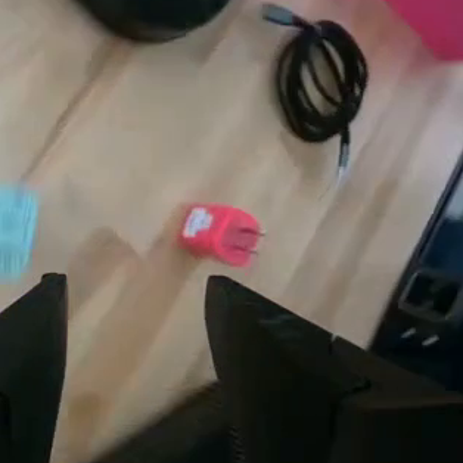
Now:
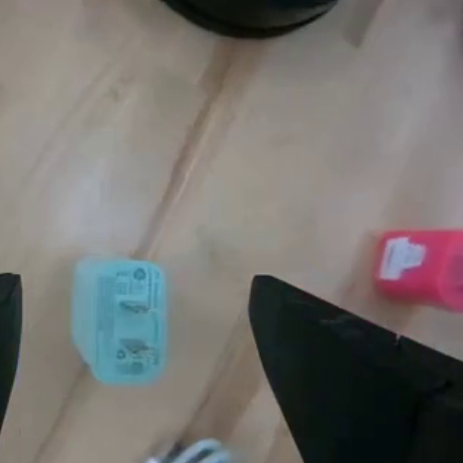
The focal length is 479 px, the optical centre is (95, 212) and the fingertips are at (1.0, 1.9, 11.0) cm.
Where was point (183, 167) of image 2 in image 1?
[61, 127]
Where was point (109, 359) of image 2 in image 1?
out of view
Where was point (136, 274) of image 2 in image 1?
[16, 205]
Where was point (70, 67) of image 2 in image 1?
out of view
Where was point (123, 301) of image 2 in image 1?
[4, 223]
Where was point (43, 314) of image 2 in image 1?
out of view
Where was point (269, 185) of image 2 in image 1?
[120, 155]
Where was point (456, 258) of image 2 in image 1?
[230, 227]
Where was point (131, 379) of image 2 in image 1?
[2, 277]
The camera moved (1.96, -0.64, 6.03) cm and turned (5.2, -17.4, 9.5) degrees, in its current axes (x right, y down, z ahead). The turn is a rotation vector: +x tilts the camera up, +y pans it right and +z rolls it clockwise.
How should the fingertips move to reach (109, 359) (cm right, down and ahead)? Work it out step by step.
Same point in image 1: out of view, so can't triangulate
Depth ≈ 16.3 cm
Right of the camera = (x - centre x) * depth / focal length = (109 - 95) * 16.3 / 479 = 0.5 cm
Down from the camera = (y - centre y) * depth / focal length = (359 - 212) * 16.3 / 479 = 5.0 cm
Offset = (right, down, depth) - fingertips = (0.5, 5.0, 16.3) - (1.0, 1.9, 11.0) = (-0.5, 3.1, 5.3) cm
Would closing now pinch that exact spot? no
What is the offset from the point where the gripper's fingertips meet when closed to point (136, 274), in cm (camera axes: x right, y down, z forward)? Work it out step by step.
Same point in image 1: (16, 205)
Lens distortion: small
Without the rotation = (16, 205) rotated by (-5.2, 17.4, -9.5) degrees = (166, 250)
Disparity in x = 166 - 136 = 30 px
Pixels from centre = 166 - 95 = 71 px
Depth = (focal length * move right - pixels from centre * move ahead) / disparity = (479 * 1.96 - 71 * 6.03) / 30 = (938.84 - 428.13) / 30 = 510.71 / 30 = 17.0 cm
Right of the camera = (x - centre x) * depth / focal length = (136 - 95) * 17.0 / 479 = 1.5 cm
Down from the camera = (y - centre y) * depth / focal length = (274 - 212) * 17.0 / 479 = 2.2 cm
Offset = (right, down, depth) - fingertips = (1.5, 2.2, 17.0) - (1.0, 1.9, 11.0) = (0.5, 0.3, 6.0) cm
Would closing now pinch that exact spot? no
